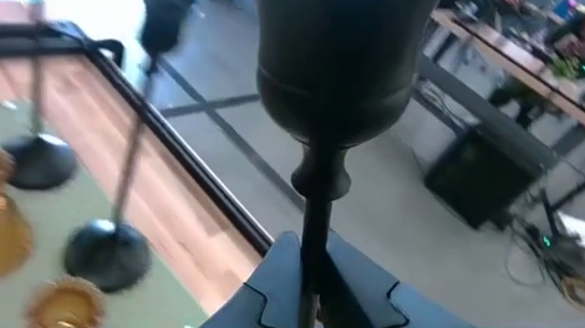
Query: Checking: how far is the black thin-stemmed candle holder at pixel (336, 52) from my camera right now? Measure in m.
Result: Maybe 0.070 metres.
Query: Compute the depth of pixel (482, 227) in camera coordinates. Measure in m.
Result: Its depth is about 2.573 metres.
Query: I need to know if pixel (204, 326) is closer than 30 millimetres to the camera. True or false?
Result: false
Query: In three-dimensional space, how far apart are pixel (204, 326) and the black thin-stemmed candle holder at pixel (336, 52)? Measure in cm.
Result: Looks like 4.9 centimetres.
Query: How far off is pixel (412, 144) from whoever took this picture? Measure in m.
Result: Roughly 3.076 metres.
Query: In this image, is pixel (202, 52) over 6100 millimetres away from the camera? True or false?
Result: false
